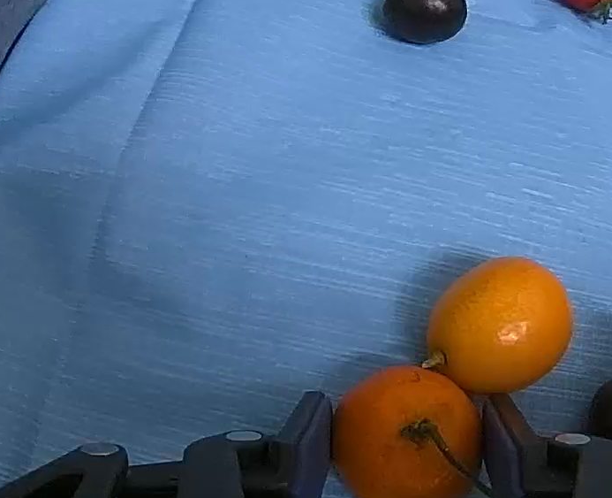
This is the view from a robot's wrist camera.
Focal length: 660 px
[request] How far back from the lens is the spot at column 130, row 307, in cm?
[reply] Roughly 18.7 cm
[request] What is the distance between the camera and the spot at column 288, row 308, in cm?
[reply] Roughly 18.9 cm
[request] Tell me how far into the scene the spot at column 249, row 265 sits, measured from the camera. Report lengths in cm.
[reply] Roughly 19.3 cm
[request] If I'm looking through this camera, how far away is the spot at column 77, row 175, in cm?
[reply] Roughly 19.9 cm
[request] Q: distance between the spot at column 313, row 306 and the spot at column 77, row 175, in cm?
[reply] Roughly 8.5 cm
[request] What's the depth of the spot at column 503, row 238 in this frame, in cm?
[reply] Roughly 20.1 cm
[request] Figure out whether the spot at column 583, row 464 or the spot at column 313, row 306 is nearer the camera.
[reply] The spot at column 583, row 464
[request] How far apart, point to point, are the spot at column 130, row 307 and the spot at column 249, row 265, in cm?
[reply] Roughly 3.7 cm
